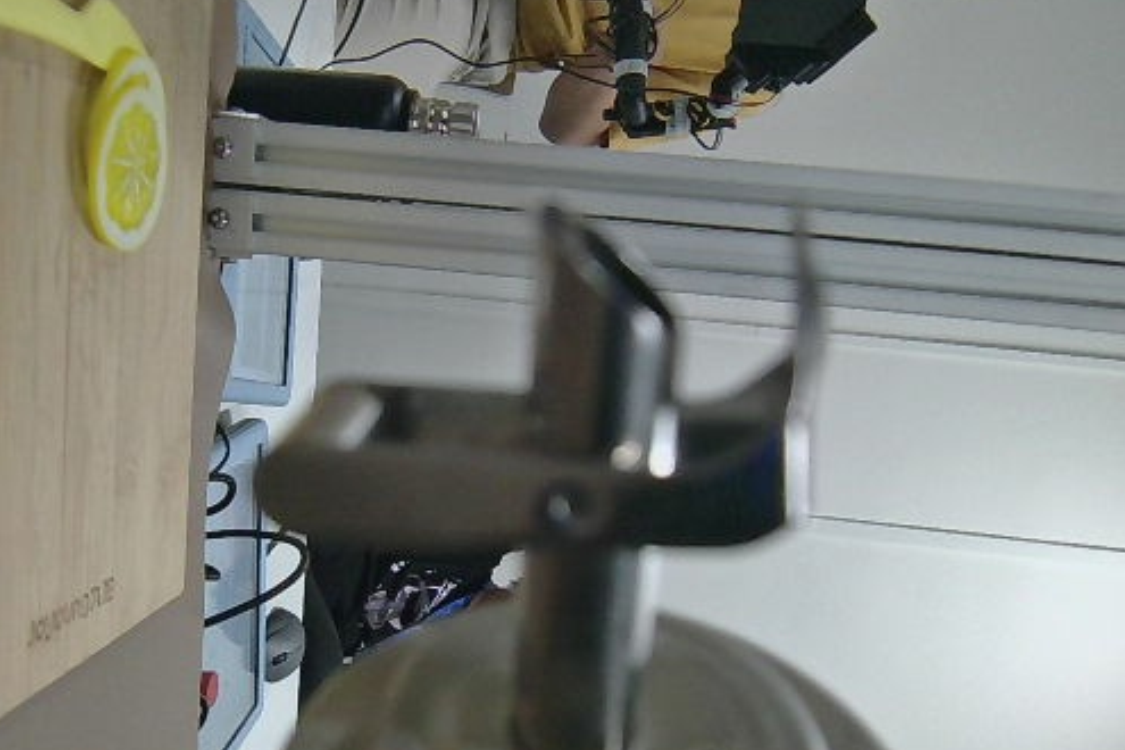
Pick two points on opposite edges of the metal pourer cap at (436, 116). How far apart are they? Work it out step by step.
Actual size: about 3.9 cm
Edges: (409, 113), (477, 122)
Size in the image = sqrt((477 - 409)^2 + (122 - 113)^2) = 69 px
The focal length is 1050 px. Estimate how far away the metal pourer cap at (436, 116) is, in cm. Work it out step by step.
Depth = focal length * actual size / size in the image = 1050 * 3.9 / 69 = 59.3 cm
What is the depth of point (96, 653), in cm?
46.0
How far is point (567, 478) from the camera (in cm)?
14.4
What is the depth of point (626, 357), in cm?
13.8
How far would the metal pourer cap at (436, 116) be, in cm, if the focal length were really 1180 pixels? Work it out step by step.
Depth = focal length * actual size / size in the image = 1180 * 3.9 / 69 = 66.7 cm
